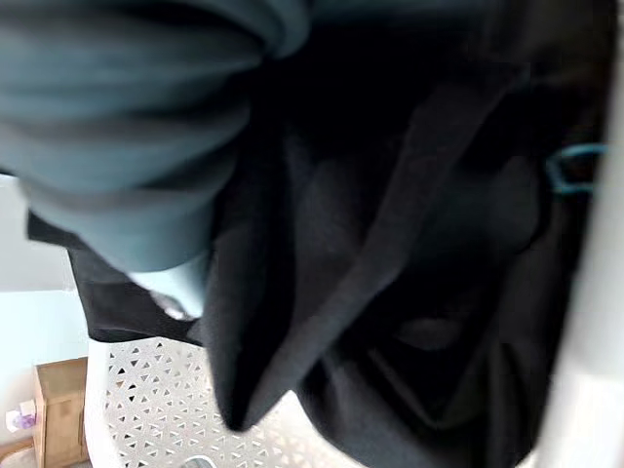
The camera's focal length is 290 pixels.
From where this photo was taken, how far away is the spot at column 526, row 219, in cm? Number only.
9.0
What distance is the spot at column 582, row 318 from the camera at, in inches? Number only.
3.3
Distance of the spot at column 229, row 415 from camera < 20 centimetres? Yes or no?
yes
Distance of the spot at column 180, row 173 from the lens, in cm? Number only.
7.0
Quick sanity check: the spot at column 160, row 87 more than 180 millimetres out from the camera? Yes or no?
no
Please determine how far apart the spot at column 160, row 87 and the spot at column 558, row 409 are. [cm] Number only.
14.9
